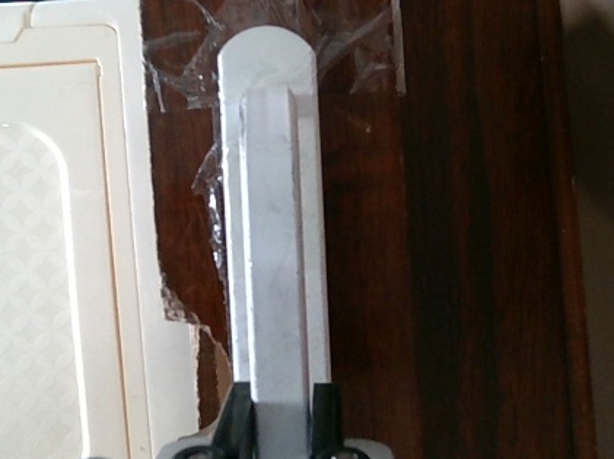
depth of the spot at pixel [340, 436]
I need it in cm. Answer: 13 cm
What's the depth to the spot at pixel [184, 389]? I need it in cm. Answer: 31 cm
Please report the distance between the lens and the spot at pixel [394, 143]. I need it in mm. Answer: 174 mm
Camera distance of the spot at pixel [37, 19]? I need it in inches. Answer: 12 in
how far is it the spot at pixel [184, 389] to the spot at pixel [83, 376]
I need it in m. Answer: 0.05 m
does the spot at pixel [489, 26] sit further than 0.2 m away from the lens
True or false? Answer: true
